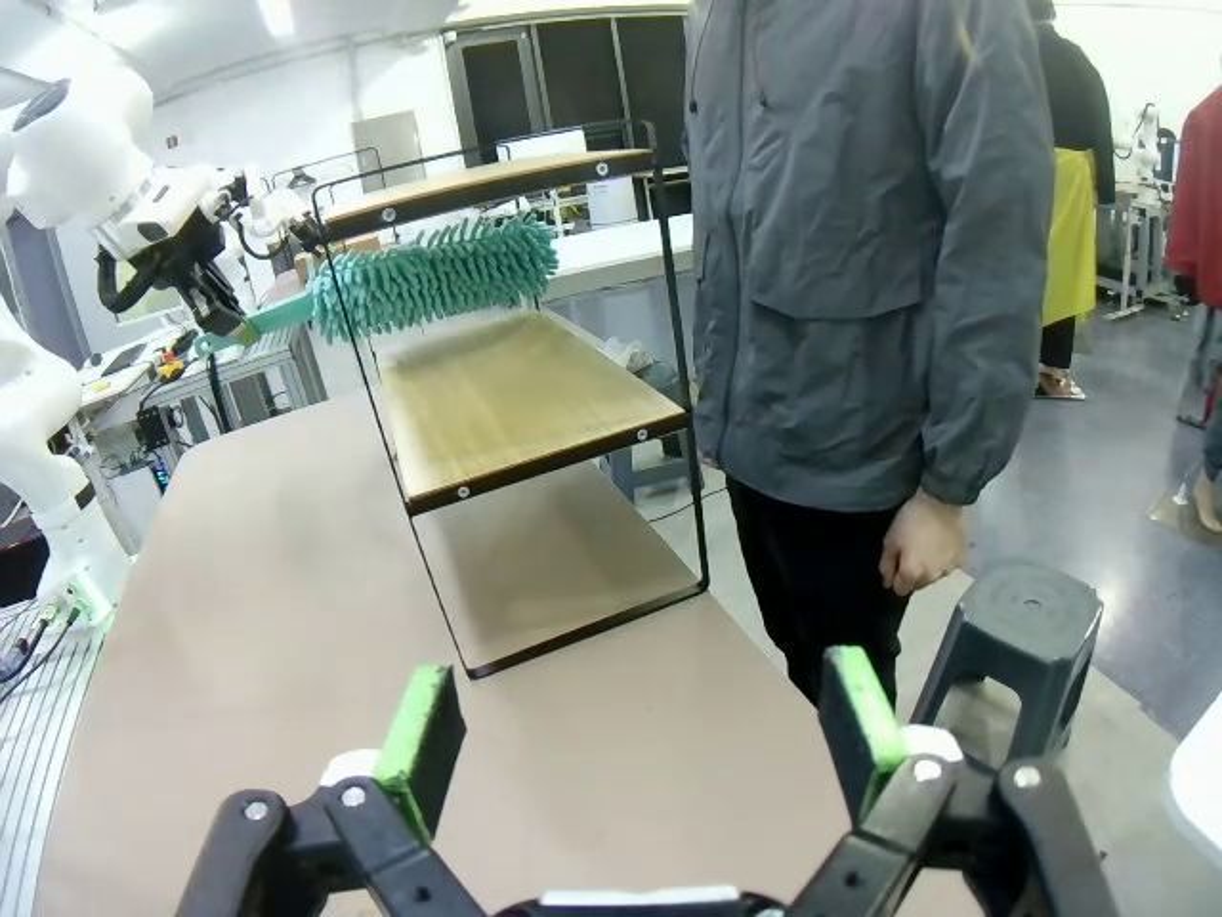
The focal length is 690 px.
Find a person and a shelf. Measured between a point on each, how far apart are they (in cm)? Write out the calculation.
Person: pixel (860, 287), depth: about 55.2 cm
Shelf: pixel (518, 392), depth: about 56.6 cm
Gap in the image plane: about 30.6 cm
Depth gap = 56.6 - 55.2 = 1.4 cm
Distance = sqrt(gap in the image plane^2 + depth gap^2) = sqrt(30.6^2 + 1.4^2) = 30.6 cm
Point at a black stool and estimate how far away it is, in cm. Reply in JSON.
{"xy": [1012, 612], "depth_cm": 99.4}
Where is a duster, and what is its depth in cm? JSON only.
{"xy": [430, 277], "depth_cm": 73.0}
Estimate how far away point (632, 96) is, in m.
7.075
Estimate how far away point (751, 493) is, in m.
0.810
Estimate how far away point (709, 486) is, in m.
2.465
